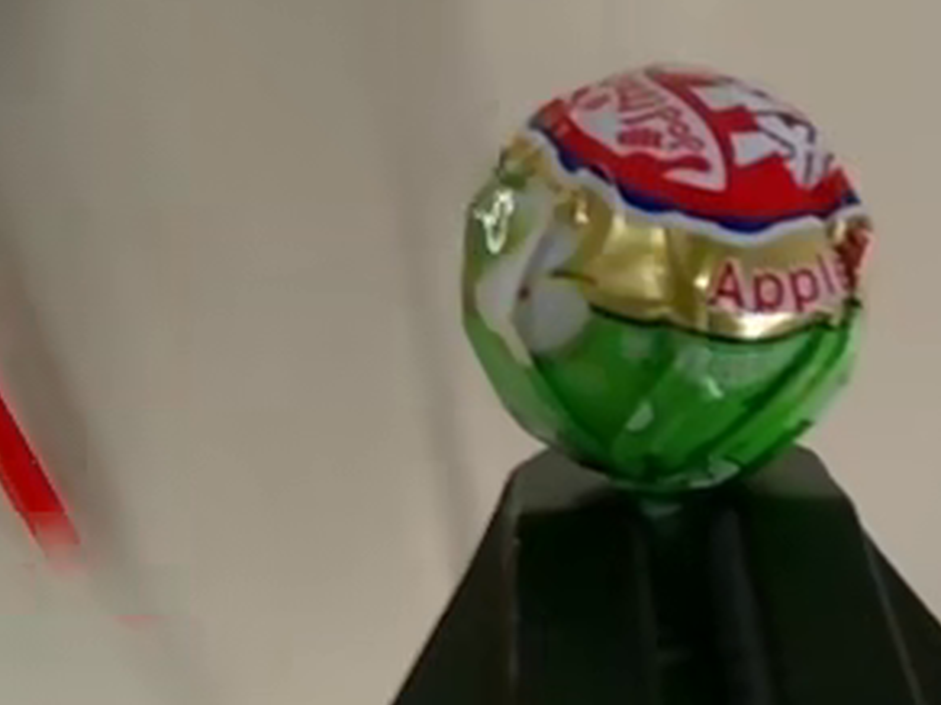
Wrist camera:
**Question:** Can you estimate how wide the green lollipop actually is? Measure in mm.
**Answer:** 26 mm

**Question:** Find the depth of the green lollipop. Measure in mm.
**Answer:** 74 mm

